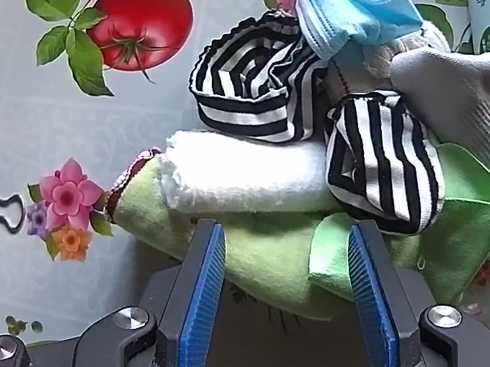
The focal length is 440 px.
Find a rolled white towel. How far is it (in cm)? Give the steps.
Position in the image: (243, 171)
Endpoints: (246, 214), (248, 141)
Size in pixels = sqrt((248 - 246)^2 + (214 - 141)^2) = 73 px
Real size ≈ 3.2 cm
Depth = focal length * real size / size in pixels = 440 * 3.2 / 73 = 19.3 cm
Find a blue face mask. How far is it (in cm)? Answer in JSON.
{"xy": [351, 6], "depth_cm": 20.7}
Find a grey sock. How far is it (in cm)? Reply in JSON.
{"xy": [473, 85], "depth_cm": 17.5}
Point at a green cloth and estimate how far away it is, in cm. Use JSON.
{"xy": [330, 252], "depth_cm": 17.6}
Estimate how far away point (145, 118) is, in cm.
24.5
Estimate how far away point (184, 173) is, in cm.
17.2
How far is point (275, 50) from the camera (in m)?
0.230
